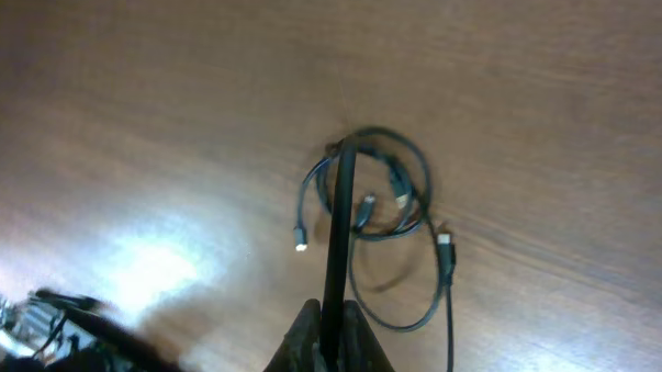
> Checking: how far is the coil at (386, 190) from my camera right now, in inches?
The depth is 15.6 in.
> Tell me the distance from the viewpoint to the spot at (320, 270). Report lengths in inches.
It's roughly 16.8 in from the lens.
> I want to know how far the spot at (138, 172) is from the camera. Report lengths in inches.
Roughly 20.9 in from the viewpoint.
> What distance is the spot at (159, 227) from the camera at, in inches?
Approximately 20.5 in.
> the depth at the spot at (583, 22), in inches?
That's 12.8 in.
